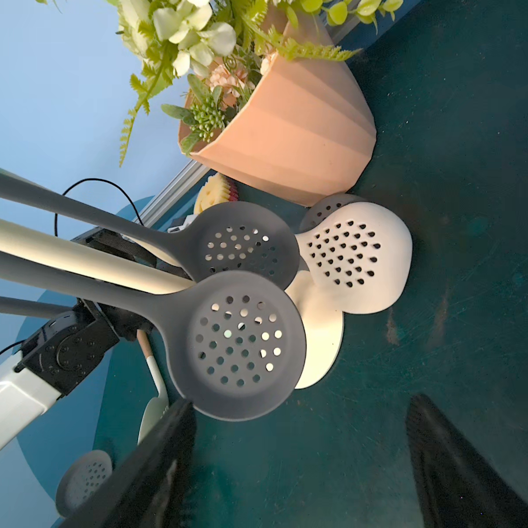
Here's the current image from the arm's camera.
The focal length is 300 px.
In the gripper's own frame, what is the left/right and up/down move toward the pink flower pot near 297,144? Answer in centimetres.
Answer:
0.0 centimeters to the left and 4.2 centimeters up
I'd like the distance from the camera to the pink flower pot near 297,144. Answer in centimetres.
Answer:
29.6 centimeters
